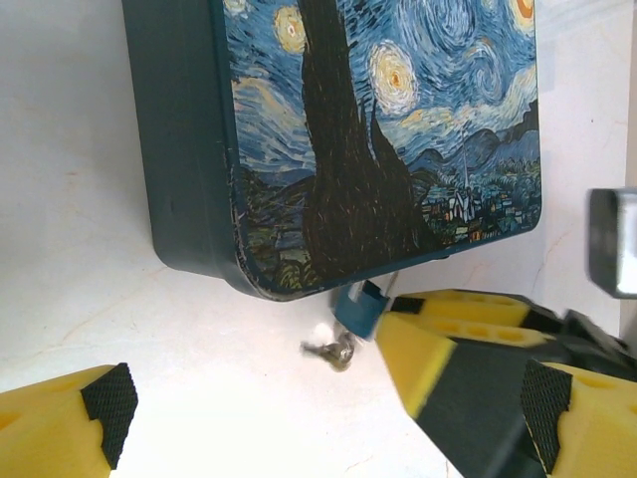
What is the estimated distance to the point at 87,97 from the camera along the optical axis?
0.14m

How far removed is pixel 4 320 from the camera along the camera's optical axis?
0.12m

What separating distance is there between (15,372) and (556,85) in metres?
0.48

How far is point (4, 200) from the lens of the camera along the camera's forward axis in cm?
12.1

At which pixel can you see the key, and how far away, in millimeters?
(333, 351), 209 millimeters

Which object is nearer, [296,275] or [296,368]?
[296,275]

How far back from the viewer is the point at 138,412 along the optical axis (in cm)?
14.7

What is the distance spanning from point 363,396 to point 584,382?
162mm

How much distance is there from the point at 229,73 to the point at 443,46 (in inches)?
3.50

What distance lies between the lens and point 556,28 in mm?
397

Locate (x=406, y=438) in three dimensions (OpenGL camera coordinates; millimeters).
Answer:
(56, -129, -250)

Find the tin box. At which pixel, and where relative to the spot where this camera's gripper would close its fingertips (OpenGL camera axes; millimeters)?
(378,129), offset (16, 67, -23)

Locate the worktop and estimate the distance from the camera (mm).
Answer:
[80,249], 134 mm

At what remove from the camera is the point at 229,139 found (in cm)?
8.5

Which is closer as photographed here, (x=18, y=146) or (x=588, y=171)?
(x=18, y=146)

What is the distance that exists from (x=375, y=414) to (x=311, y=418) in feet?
0.16

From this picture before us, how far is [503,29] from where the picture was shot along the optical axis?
16.7cm

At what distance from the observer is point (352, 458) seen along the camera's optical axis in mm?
220

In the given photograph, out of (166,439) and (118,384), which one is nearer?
(118,384)

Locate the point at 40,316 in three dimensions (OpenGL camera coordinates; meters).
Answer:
(-0.092, -0.026, -0.128)
